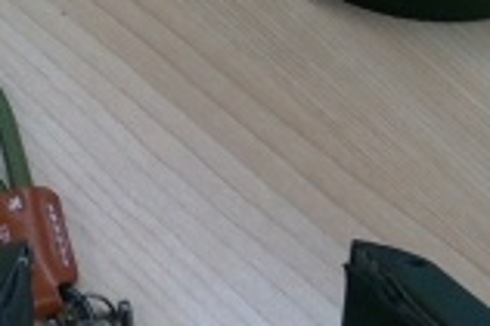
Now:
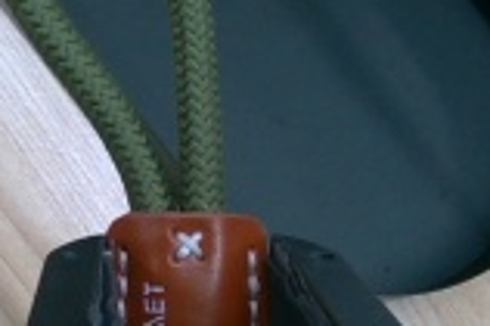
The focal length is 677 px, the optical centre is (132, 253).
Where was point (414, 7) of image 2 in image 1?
out of view
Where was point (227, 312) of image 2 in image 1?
out of view
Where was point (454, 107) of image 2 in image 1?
out of view
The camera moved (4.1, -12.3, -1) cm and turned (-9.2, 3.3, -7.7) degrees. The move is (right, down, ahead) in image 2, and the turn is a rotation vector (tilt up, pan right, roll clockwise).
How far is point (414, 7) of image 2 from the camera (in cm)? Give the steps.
Match in image 1: out of view, so can't triangulate
Estimated depth ≈ 26.6 cm
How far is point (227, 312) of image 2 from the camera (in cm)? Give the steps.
Match in image 1: out of view, so can't triangulate
Estimated depth ≈ 9.7 cm
